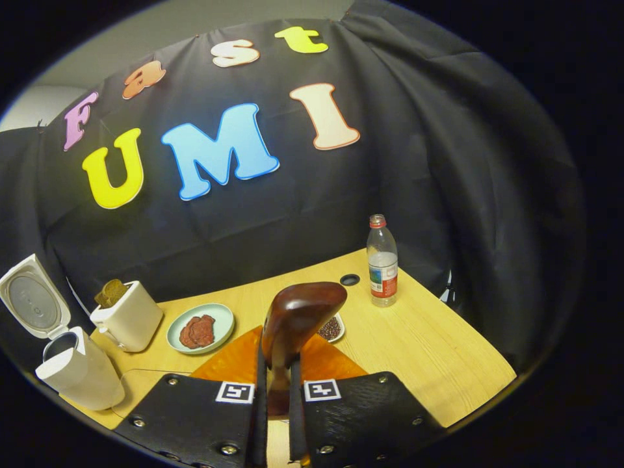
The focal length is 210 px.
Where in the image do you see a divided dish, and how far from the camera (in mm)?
[333, 329], 384 mm

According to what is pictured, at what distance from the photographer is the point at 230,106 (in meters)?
0.54

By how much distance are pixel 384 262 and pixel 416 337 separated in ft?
0.59

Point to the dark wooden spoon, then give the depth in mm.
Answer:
(300, 315), 74 mm

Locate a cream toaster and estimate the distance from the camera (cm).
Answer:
(129,320), 33.7 cm

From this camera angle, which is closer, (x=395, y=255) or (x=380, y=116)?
(x=395, y=255)

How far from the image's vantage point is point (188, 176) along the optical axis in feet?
1.87

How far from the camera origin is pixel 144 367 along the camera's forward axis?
284 mm

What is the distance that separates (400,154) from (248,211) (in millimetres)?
562

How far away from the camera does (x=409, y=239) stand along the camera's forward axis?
712mm

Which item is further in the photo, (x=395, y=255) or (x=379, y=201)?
(x=379, y=201)

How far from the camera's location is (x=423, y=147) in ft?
1.92

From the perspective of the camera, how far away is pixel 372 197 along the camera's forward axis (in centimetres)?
72.2

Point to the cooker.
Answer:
[79, 376]

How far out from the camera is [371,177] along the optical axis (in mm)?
700

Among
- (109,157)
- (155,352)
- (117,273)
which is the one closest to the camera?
(155,352)

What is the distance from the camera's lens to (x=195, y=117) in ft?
1.70

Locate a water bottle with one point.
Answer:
(381, 262)

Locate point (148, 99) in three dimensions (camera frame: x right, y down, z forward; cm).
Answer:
(-57.7, -60.2, 43.9)

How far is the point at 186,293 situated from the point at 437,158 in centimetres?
104.3

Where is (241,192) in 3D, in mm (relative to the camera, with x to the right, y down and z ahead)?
(-220, -153, 625)

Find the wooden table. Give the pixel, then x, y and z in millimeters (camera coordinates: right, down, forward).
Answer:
[430, 351], at (222, 225, 268)

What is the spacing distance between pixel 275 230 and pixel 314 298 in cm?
62.0
